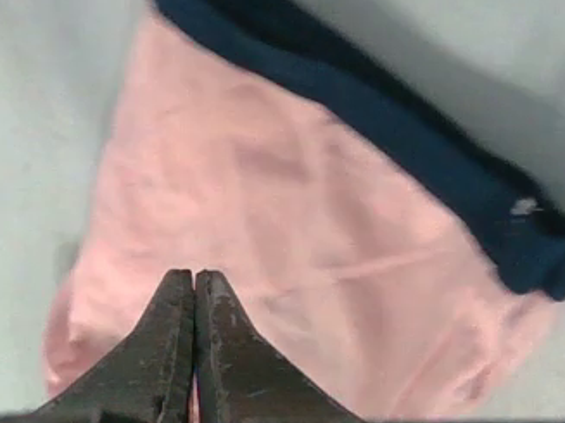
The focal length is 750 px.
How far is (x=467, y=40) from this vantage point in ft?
0.58

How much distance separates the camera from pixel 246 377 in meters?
0.09

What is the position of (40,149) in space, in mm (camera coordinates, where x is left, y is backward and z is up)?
(106, -317, 27)

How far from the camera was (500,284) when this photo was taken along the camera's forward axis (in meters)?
0.18

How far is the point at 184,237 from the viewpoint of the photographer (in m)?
0.26

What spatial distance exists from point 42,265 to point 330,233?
184 millimetres

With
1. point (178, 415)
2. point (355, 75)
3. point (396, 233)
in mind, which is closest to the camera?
point (178, 415)

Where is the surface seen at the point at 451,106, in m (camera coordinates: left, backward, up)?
(-0.041, -0.186, 0.026)

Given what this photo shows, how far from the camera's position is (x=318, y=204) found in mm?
224

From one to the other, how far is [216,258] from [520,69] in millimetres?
124

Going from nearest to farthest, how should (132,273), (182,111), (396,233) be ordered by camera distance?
(396,233), (182,111), (132,273)

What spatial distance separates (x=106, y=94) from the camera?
273mm

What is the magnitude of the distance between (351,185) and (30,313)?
0.23m

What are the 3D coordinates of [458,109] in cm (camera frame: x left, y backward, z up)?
(-4.2, -18.6, 2.5)

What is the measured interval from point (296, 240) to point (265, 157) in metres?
0.03

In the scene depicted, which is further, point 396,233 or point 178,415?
point 396,233

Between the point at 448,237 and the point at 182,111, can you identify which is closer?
the point at 448,237

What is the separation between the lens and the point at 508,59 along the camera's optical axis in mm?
174

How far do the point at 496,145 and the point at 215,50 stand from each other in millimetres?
82

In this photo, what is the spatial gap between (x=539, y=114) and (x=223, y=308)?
0.313 ft

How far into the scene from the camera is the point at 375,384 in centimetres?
23.4

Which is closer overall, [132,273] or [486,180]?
[486,180]

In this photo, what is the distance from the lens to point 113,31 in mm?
258
